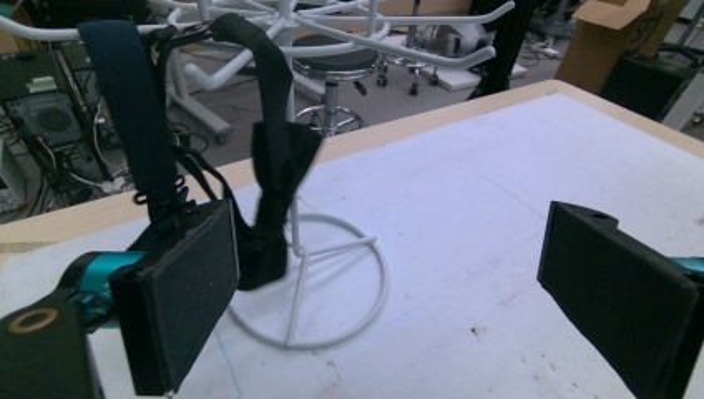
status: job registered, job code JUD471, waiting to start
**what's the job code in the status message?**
the job code is JUD471.

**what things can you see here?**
there's a white wire rack with dark straps hanging on it, a table with a white top, two black gripper fingers, a stool, a cardboard box and some cables and equipment in the background.

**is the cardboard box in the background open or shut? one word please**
open

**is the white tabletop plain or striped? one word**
plain

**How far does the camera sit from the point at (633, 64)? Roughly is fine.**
around 1.8 meters

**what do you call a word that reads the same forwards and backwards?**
a palindrome

